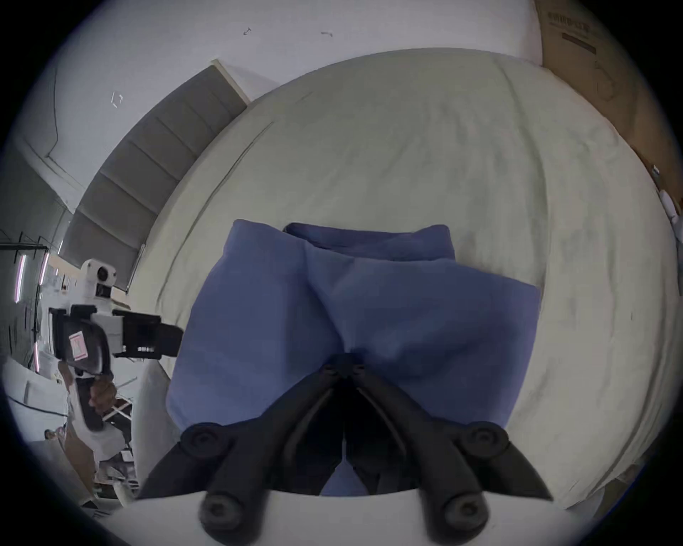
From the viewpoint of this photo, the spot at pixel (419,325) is 0.11 m away.
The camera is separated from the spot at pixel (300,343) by 0.13 m.
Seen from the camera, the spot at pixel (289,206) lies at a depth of 0.21 m.
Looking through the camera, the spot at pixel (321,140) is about 0.25 m away.
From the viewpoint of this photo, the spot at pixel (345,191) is 0.19 m away.
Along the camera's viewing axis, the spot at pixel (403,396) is 0.07 m out.
